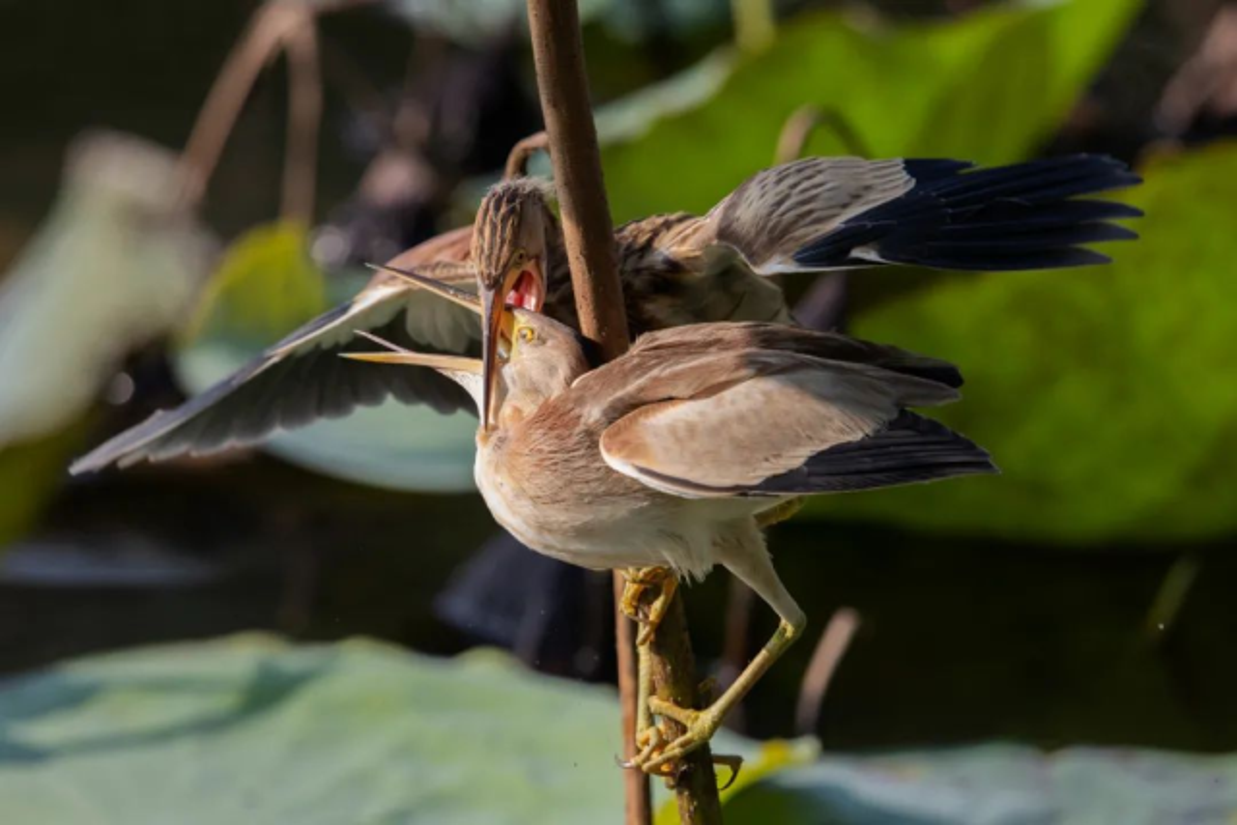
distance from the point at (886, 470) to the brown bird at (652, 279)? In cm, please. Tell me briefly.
The estimated distance from the brown bird at (652, 279) to the point at (886, 470) is 26.8 cm.

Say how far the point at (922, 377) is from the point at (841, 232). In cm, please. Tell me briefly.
As the crow flies, the point at (922, 377) to the point at (841, 232) is 13.4 cm.

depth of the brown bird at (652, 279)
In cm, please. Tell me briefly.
From the lens, the brown bird at (652, 279) is about 114.3 cm away.

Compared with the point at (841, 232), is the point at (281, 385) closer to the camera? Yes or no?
No

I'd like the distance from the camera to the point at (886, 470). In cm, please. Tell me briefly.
The distance from the camera to the point at (886, 470) is 89.6 cm.

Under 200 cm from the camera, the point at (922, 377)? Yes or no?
Yes

